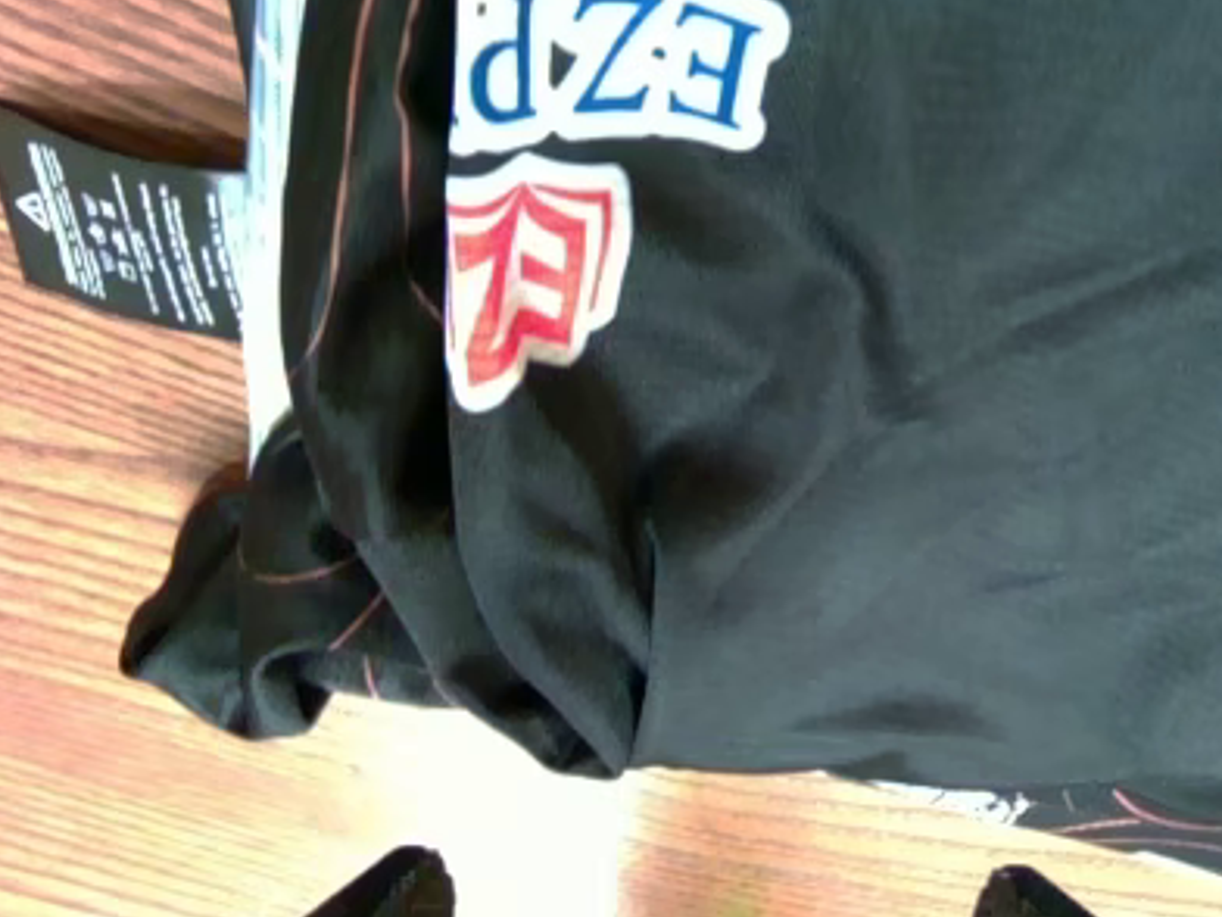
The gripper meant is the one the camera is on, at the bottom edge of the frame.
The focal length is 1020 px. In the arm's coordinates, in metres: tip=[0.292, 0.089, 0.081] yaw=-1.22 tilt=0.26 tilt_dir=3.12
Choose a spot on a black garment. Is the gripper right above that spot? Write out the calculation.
Black garment: pixel (1108, 447)
Going straight down, the gripper lands at: (758, 497)
Offset right in the image ≈ 0.051 m
Offset up in the image ≈ 0.003 m
Image right, in the arm's axes = (cos(yaw), sin(yaw)) = (cos(-1.22), sin(-1.22)) = (0.344, -0.939)
Image up, in the arm's axes = (-sin(yaw), cos(yaw)) = (0.939, 0.344)
Move = offset right × image right + offset up × image up = 0.051 × (0.344, -0.939) + 0.003 × (0.939, 0.344) = (0.020, -0.047) m
Target = tip + move = (0.292, 0.089) + (0.020, -0.047) = (0.312, 0.042) m
Length of the move = √(0.020² + (-0.047)²) = 0.051 m
Lined up (within 0.02 m)? 0.051 ≥ 0.02, so no
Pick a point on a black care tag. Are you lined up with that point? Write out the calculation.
Black care tag: pixel (116, 216)
Going straight down, the gripper lands at: (758, 497)
Offset right in the image ≈ -0.096 m
Offset up in the image ≈ 0.028 m
Image right, in the arm's axes = (cos(yaw), sin(yaw)) = (cos(-1.22), sin(-1.22)) = (0.344, -0.939)
Image up, in the arm's axes = (-sin(yaw), cos(yaw)) = (0.939, 0.344)
Move = offset right × image right + offset up × image up = -0.096 × (0.344, -0.939) + 0.028 × (0.939, 0.344) = (-0.007, 0.100) m
Target = tip + move = (0.292, 0.089) + (-0.007, 0.100) = (0.285, 0.189) m
Length of the move = √((-0.007)² + 0.100²) = 0.100 m
Lined up (within 0.02 m)? 0.100 ≥ 0.02, so no
